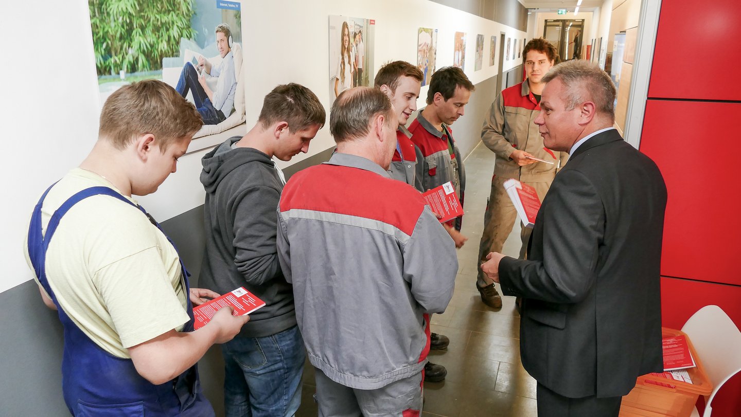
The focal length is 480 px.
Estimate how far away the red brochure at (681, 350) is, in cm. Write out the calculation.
Opposite edges: (679, 335), (679, 369)
Actual size: about 16.9 cm
Apparent size = 369 - 335 = 34 px
Depth = focal length * actual size / apparent size = 480 * 16.9 / 34 = 238.6 cm
